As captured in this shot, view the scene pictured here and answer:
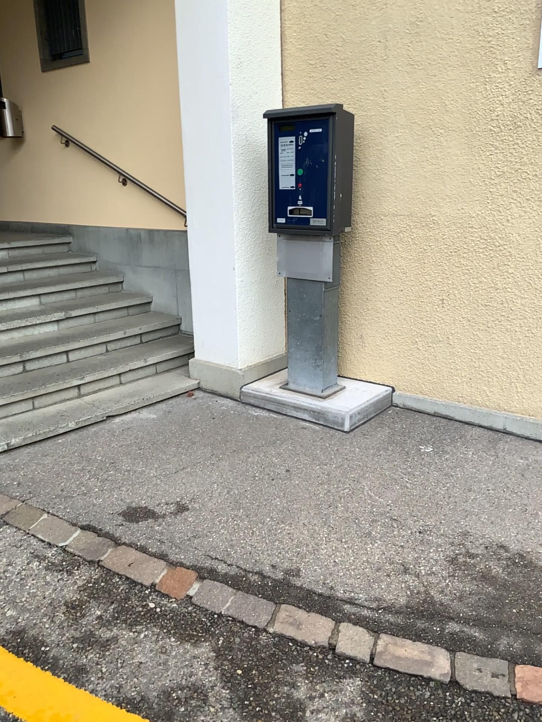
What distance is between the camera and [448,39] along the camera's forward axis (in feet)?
10.5

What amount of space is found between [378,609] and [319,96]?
117 inches

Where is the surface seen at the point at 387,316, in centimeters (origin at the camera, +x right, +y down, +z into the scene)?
(74, -24, 381)

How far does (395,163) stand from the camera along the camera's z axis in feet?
11.5

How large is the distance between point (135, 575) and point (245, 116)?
2.63 metres

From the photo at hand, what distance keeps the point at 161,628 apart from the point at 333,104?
2.98 meters

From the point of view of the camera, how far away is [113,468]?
3047 millimetres

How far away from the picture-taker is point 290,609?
2109 millimetres

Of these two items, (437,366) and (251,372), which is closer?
(437,366)

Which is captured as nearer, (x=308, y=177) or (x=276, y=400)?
(x=308, y=177)

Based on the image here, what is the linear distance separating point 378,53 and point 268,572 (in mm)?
2874

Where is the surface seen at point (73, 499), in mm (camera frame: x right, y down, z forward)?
(-908, 676, 2773)

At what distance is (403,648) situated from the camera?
193 cm

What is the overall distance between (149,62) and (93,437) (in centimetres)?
285

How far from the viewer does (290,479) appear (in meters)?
2.95

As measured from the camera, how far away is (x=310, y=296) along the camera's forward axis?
11.9ft

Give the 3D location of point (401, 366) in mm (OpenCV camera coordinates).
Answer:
(835, 87, 3822)

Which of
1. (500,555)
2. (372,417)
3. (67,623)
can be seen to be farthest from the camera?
(372,417)

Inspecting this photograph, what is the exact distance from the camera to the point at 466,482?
2.92 metres

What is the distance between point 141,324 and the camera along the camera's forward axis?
4.59 meters

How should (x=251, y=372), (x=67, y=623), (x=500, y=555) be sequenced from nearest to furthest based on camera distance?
(x=67, y=623) < (x=500, y=555) < (x=251, y=372)

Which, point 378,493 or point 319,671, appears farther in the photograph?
point 378,493

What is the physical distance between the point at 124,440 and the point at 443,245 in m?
2.13
